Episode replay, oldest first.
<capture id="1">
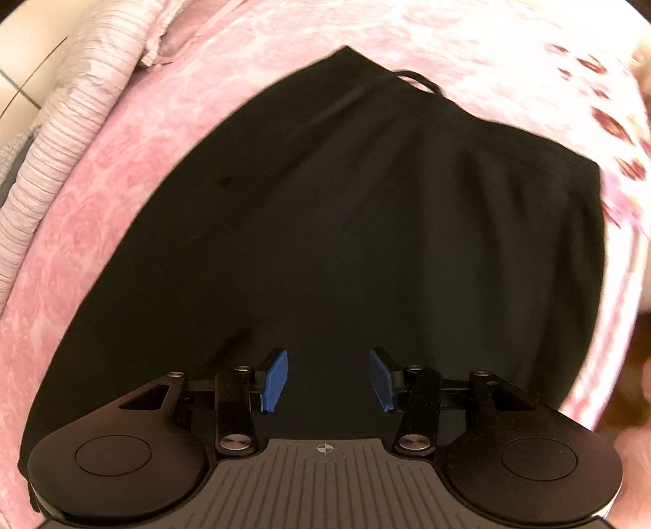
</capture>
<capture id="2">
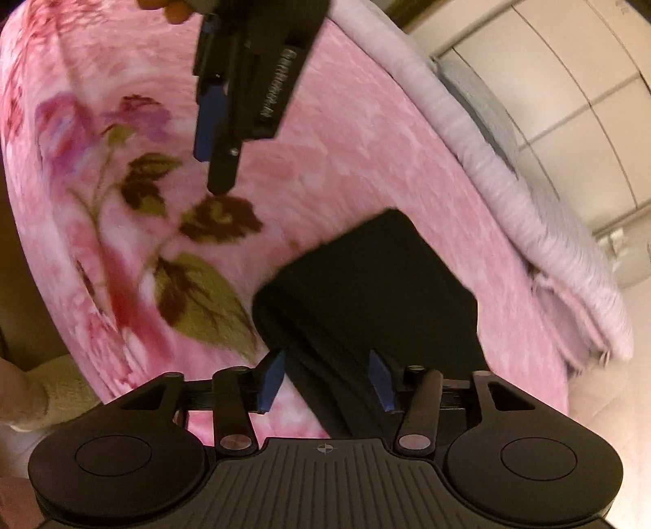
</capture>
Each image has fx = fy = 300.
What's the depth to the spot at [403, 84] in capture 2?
The camera depth at the spot at [403, 84] in capture 2 is 750mm.
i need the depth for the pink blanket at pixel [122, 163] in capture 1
The range from the camera to the pink blanket at pixel [122, 163] in capture 1 is 376mm.
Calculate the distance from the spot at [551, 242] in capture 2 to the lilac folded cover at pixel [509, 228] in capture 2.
Taking depth into account, the spot at [551, 242] in capture 2 and the lilac folded cover at pixel [509, 228] in capture 2 are 136mm apart.
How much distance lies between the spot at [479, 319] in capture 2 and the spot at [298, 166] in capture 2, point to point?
The distance of the spot at [479, 319] in capture 2 from the spot at [298, 166] in capture 2 is about 344mm.
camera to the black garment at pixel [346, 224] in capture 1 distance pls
From the look of it, the black garment at pixel [346, 224] in capture 1 is 218mm from the camera.
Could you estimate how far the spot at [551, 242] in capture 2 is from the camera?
The distance between the lens and the spot at [551, 242] in capture 2 is 680mm.
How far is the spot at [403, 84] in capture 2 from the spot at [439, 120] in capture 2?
The real-world distance between the spot at [403, 84] in capture 2 and the spot at [439, 120] in capture 2 is approximately 157mm.
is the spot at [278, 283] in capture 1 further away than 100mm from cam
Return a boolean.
True
